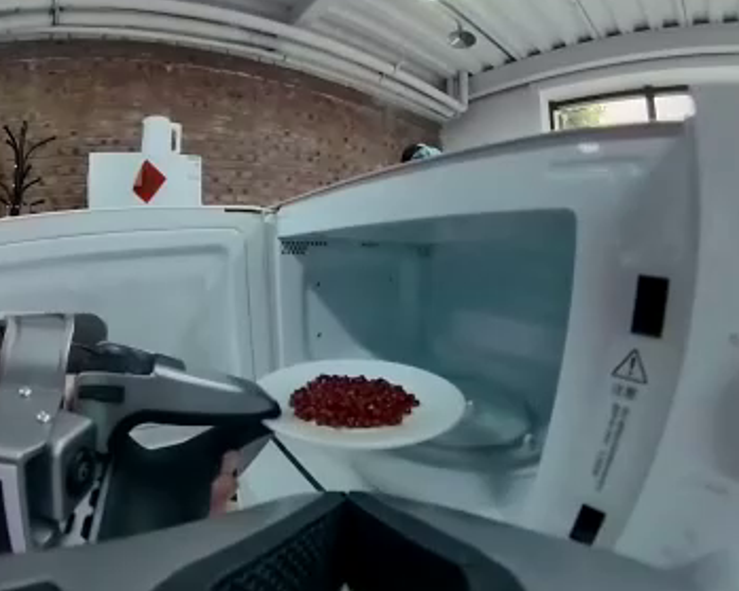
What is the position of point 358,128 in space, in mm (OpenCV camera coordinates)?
(-64, -1176, 2141)

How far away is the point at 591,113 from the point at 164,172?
253.8 centimetres

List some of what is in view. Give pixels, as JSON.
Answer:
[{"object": "plate", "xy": [428, 416]}, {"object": "food", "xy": [350, 399]}]

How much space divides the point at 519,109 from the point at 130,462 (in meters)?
2.732

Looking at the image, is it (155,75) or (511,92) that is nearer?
(155,75)

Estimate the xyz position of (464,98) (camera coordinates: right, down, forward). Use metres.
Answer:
(0.744, -1.533, 2.279)

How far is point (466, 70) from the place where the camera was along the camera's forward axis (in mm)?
2202

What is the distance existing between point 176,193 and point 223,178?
64.5cm

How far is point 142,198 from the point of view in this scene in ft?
3.483

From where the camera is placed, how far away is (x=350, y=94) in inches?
81.26

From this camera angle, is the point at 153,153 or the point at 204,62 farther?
the point at 204,62

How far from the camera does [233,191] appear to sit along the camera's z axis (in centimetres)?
173.6

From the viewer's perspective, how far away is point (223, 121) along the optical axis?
164.2 cm

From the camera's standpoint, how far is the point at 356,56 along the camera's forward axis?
5.563 ft

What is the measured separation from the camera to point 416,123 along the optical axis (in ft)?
8.009

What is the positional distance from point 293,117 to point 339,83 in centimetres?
45.4

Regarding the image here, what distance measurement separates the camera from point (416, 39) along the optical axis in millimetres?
1851

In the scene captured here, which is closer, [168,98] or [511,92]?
[168,98]
